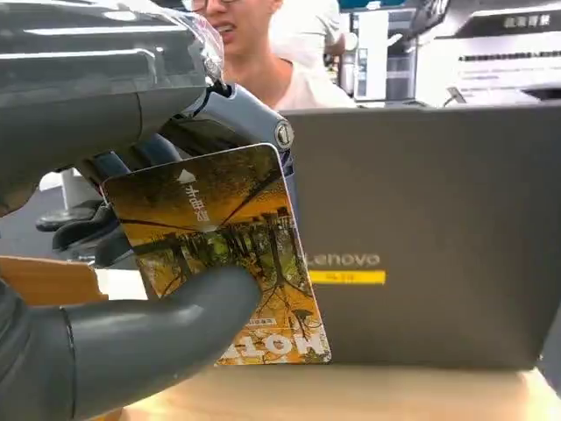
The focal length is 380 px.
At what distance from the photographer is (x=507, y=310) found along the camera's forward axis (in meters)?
0.332

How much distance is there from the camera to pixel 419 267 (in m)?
0.312

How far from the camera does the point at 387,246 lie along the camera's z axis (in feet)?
0.992

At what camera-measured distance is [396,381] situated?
362 millimetres

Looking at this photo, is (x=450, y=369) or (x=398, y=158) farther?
(x=450, y=369)

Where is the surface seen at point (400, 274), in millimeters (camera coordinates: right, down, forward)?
(99, 53, 316)

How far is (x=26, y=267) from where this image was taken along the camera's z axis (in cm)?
30.5

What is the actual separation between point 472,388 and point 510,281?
0.113 metres

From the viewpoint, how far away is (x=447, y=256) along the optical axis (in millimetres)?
305

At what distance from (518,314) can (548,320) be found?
0.028m

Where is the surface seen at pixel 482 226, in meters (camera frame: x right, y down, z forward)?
(0.152, 0.012, 0.290)

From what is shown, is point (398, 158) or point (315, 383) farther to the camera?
point (315, 383)

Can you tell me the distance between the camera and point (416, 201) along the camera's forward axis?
282 mm

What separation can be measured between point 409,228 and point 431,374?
0.565 ft

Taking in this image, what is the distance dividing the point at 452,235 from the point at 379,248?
5.5 cm

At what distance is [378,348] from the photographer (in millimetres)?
363

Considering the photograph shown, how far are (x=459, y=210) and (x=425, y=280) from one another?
6.9cm

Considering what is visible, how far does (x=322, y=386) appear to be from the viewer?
354 millimetres

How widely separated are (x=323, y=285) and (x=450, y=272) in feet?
0.342

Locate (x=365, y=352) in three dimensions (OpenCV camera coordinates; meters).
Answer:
(0.081, 0.137, 0.366)
